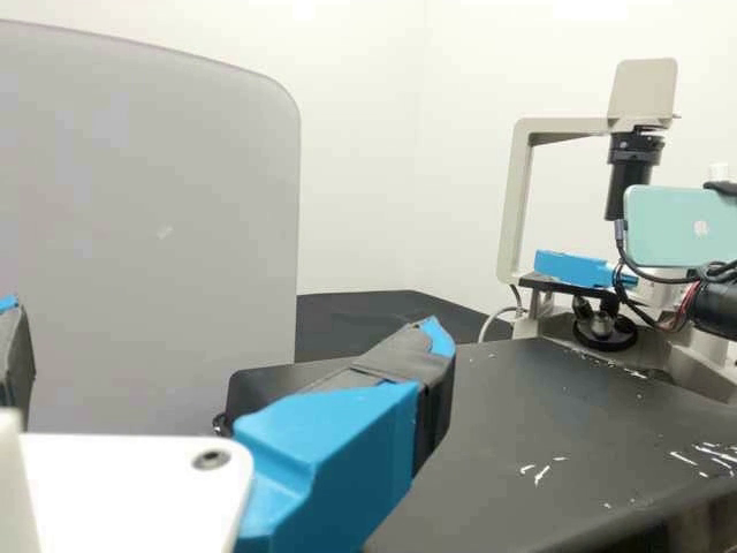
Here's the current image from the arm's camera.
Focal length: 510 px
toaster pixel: not in this picture
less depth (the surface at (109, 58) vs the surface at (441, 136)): the surface at (109, 58)
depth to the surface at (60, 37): 33.1cm
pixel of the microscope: (576, 195)
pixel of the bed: not in view
